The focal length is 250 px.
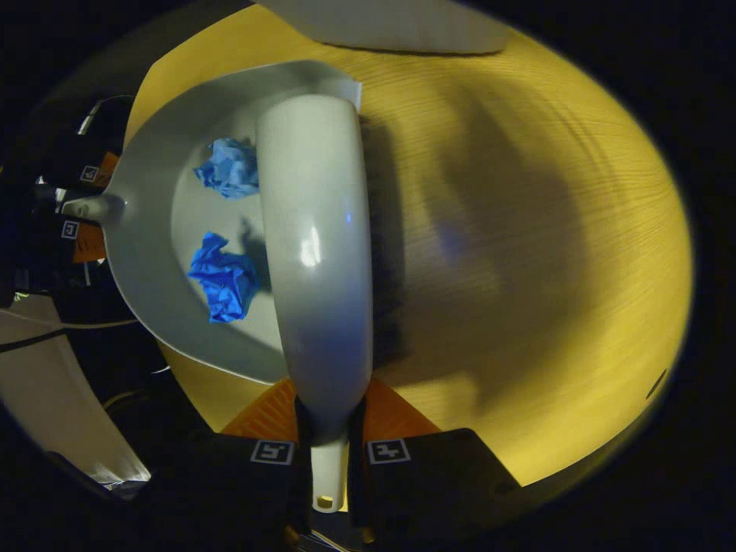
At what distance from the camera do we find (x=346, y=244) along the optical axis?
3.04 inches

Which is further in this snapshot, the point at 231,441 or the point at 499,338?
the point at 499,338

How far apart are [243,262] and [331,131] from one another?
8.9cm

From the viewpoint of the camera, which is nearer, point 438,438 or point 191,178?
point 438,438

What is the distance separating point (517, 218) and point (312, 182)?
0.09 meters

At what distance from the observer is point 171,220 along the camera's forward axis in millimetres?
145

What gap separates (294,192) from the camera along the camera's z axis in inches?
2.80

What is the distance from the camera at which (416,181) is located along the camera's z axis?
0.11 metres

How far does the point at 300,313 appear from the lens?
0.262 ft

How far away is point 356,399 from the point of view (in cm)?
9.3

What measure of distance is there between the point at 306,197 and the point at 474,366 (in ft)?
0.40

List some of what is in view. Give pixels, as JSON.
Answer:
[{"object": "dustpan", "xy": [146, 253]}, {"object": "bin", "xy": [392, 27]}]

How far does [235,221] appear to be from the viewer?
13.4cm

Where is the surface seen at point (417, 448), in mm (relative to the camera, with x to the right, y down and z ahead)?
(19, 59, 60)

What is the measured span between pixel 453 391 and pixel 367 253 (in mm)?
107

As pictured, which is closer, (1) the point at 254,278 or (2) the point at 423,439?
(2) the point at 423,439

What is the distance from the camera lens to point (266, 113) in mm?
67

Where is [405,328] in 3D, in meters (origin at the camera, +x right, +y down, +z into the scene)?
(0.020, 0.030, 0.127)
